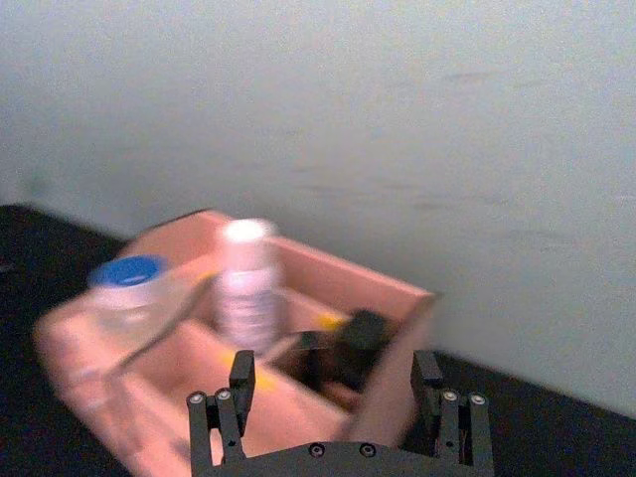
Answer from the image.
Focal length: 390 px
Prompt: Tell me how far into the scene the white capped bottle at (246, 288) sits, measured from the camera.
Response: 27.6 cm

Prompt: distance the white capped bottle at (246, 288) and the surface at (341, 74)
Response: 23.5 cm

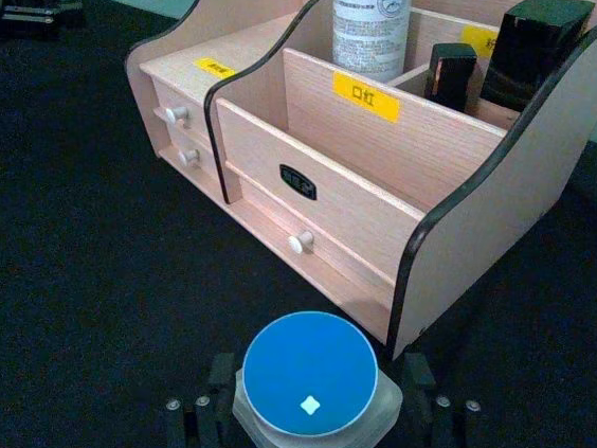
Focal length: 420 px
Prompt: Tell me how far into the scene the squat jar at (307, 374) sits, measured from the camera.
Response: 16.0 cm

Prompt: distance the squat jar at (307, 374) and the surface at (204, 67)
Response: 24.6 cm

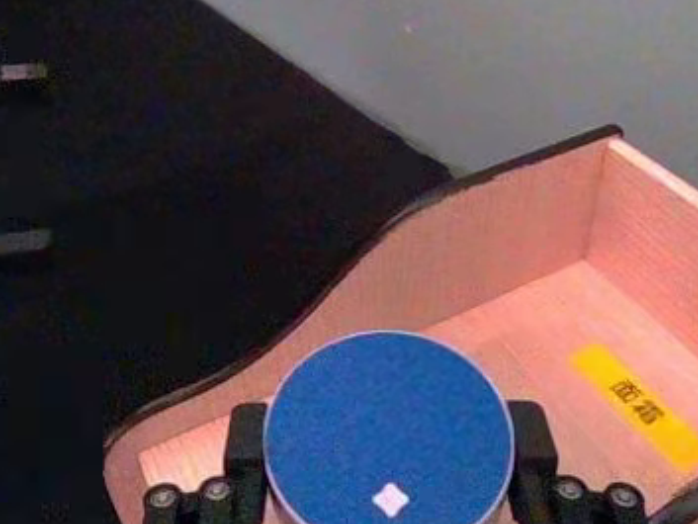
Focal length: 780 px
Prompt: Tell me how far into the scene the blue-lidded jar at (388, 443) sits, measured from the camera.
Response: 14.7 cm

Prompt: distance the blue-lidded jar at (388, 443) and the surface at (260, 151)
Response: 38.0 cm

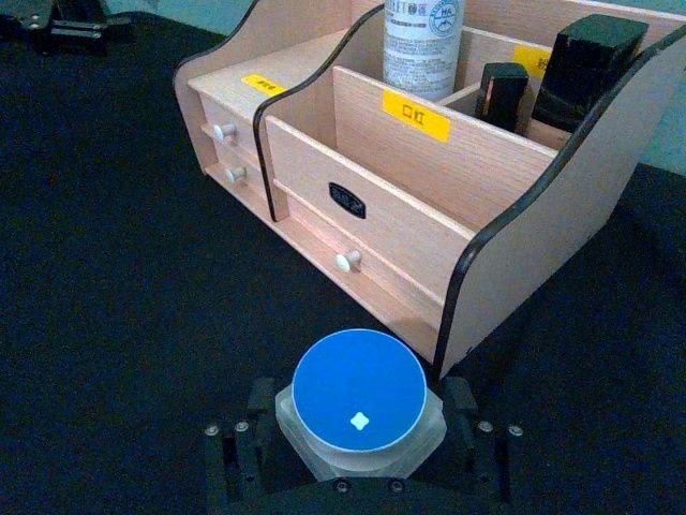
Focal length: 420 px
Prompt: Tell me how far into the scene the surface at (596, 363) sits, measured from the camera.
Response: 22.8 cm

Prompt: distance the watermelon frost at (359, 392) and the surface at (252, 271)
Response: 15.3 cm

